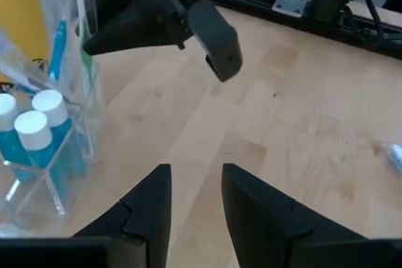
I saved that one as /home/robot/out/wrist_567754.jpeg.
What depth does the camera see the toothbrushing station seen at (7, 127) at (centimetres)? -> The depth of the toothbrushing station seen at (7, 127) is 22.4 cm.
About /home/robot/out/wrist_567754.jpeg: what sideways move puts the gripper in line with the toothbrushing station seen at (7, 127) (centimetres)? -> To be in line with the toothbrushing station seen at (7, 127), the fingertips should slide 13.0 cm left.
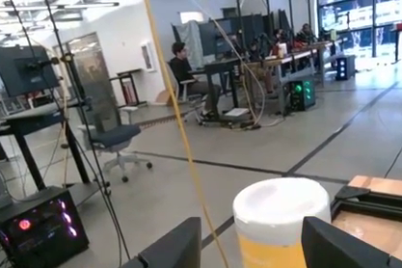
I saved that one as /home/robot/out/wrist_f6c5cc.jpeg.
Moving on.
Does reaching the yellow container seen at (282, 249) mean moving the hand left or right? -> To center on the yellow container seen at (282, 249), the arm must translate right.
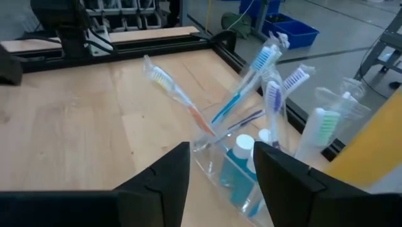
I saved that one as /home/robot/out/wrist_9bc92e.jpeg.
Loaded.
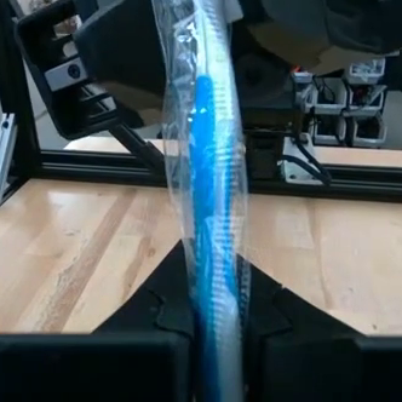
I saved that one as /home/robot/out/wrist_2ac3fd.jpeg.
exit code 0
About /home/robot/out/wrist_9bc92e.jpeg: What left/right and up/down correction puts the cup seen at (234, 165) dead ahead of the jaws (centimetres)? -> The sideways and vertical offset from the gripper's axis to the cup seen at (234, 165) is 2.8 cm right and 8.9 cm down.
